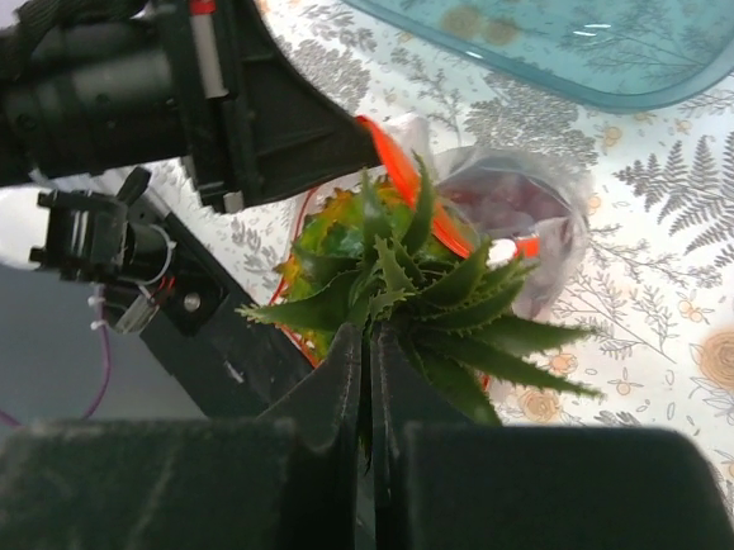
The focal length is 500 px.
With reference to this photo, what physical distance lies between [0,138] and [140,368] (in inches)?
16.69

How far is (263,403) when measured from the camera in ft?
1.607

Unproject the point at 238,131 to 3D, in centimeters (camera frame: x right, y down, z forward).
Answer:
(-5.2, -5.9, 20.4)

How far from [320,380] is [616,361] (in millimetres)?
355

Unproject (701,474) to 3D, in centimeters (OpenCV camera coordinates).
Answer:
(2.2, 1.3, 3.2)

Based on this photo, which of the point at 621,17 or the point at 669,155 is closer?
the point at 669,155

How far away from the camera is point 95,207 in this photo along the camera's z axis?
0.437 metres

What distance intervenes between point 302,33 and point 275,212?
0.649 ft

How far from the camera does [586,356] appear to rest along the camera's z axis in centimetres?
39.2

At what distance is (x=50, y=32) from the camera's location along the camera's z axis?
173mm

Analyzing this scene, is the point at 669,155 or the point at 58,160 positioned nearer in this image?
the point at 58,160

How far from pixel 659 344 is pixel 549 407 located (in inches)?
3.80

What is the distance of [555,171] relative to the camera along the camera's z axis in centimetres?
41.8

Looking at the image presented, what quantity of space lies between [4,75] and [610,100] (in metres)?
0.338

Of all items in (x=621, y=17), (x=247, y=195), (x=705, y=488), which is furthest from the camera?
(x=621, y=17)

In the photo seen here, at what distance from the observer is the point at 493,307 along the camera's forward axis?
0.481 ft

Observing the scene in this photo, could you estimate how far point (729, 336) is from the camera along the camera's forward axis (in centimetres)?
36.0

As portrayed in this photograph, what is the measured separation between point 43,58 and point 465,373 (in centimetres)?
17.8

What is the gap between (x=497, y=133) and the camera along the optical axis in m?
0.441

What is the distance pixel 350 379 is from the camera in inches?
3.83

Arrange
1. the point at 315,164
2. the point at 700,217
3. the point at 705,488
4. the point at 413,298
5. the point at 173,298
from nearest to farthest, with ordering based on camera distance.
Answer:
the point at 705,488
the point at 413,298
the point at 315,164
the point at 700,217
the point at 173,298

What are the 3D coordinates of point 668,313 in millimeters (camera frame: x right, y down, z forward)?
(231, 30, 376)

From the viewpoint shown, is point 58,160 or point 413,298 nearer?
point 413,298
